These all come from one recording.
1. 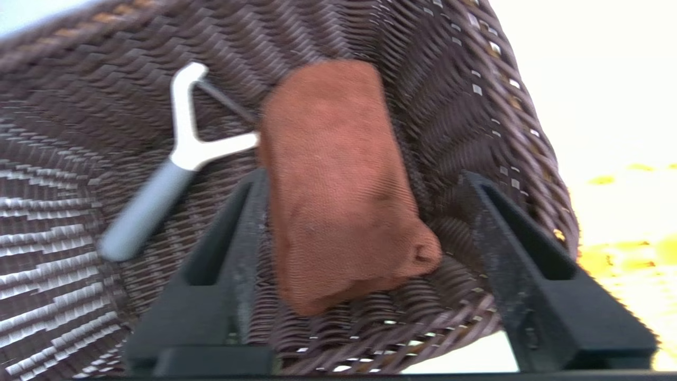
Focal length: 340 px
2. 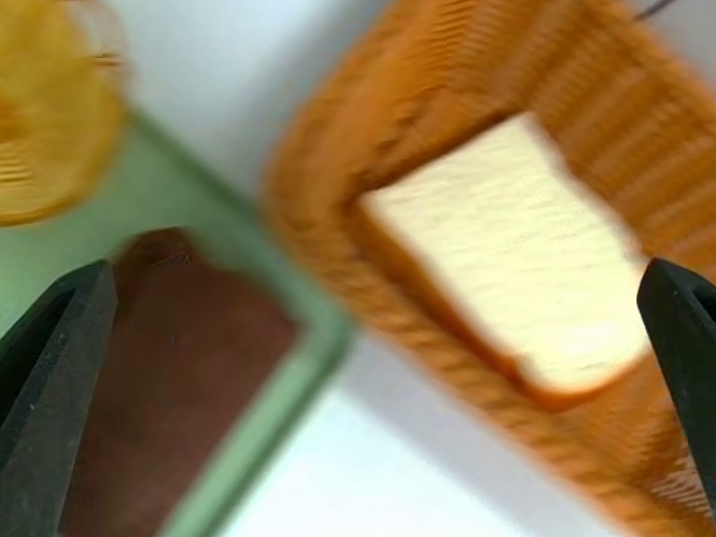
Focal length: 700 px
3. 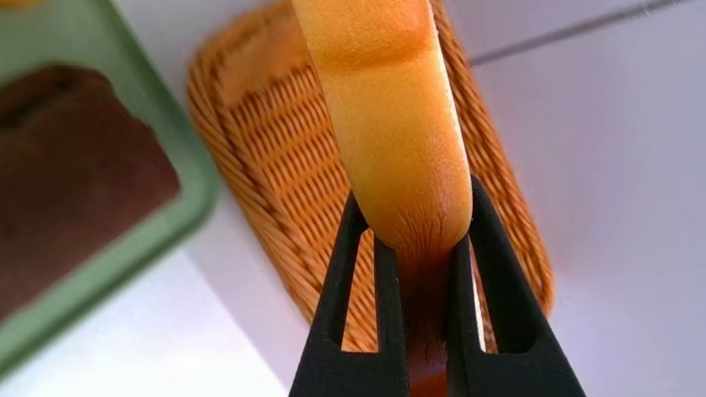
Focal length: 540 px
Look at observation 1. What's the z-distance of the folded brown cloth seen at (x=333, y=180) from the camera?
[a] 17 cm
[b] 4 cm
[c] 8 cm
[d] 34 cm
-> [a] 17 cm
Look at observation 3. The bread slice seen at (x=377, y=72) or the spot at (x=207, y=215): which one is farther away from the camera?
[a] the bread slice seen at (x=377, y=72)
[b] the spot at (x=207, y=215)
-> [b] the spot at (x=207, y=215)
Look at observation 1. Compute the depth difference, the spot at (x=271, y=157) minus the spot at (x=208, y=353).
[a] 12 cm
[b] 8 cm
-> [a] 12 cm
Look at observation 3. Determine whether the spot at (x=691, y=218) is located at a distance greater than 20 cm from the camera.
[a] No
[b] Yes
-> [b] Yes
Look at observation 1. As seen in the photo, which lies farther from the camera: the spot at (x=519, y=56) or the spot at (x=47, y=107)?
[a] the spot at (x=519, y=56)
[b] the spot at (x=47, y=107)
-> [a] the spot at (x=519, y=56)
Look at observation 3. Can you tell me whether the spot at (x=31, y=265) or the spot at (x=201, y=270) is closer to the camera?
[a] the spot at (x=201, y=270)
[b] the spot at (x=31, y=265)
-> [b] the spot at (x=31, y=265)
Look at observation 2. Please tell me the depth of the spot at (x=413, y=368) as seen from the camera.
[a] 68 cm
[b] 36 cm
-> [b] 36 cm
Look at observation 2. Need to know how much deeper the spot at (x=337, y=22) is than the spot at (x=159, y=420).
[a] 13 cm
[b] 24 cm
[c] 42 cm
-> [a] 13 cm
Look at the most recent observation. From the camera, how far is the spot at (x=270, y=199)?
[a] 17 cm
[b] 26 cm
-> [b] 26 cm
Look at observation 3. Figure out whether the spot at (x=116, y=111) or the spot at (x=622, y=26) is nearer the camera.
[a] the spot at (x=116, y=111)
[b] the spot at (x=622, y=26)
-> [a] the spot at (x=116, y=111)
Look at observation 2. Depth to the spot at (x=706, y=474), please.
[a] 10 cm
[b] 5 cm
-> [a] 10 cm
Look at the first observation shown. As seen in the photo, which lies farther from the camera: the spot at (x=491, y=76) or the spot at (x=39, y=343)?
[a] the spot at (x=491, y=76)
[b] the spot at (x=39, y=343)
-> [b] the spot at (x=39, y=343)
